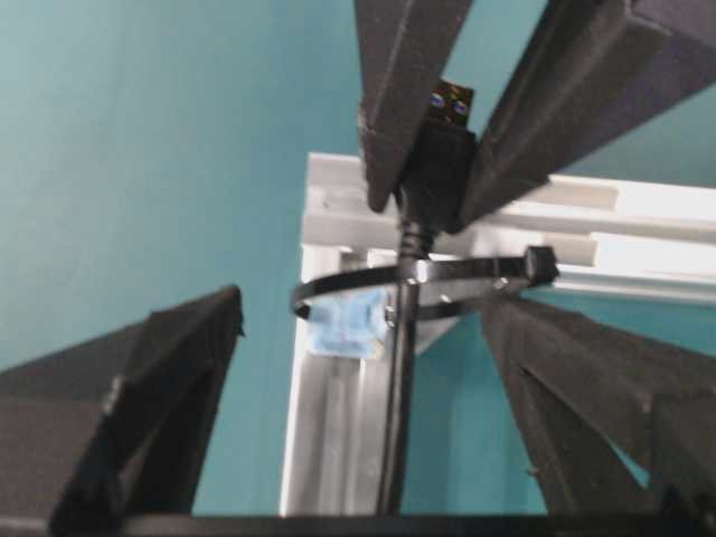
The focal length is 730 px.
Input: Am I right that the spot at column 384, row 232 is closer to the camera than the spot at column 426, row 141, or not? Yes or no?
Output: no
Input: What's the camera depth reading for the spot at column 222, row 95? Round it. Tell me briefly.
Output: Estimated at 10 inches.
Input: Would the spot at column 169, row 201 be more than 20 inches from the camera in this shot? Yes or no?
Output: no
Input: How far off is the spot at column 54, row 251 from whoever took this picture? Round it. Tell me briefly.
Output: Approximately 9 inches.
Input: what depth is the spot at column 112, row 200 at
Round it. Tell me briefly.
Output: 9 inches.
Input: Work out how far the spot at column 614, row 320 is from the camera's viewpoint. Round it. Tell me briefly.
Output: I'd say 9 inches.
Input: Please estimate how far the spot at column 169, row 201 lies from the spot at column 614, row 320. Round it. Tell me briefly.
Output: Estimated: 6 inches.
